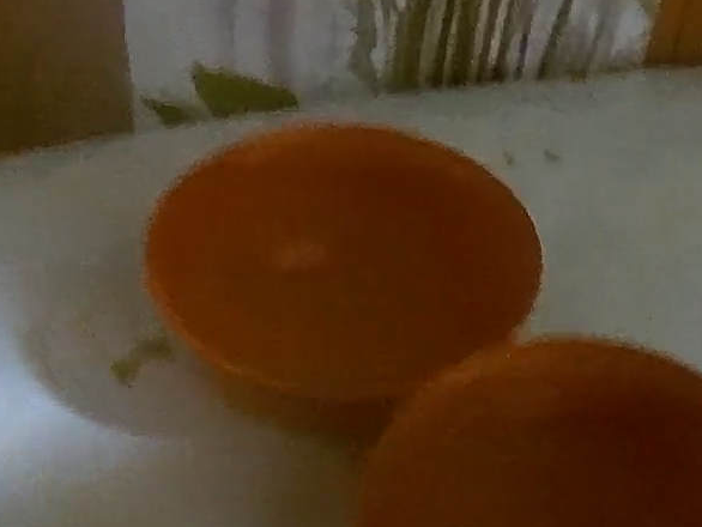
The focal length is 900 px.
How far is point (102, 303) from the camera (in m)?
0.279
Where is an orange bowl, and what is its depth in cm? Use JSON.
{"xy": [326, 262], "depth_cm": 27.9}
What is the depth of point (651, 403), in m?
0.197
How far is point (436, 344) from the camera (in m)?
0.255
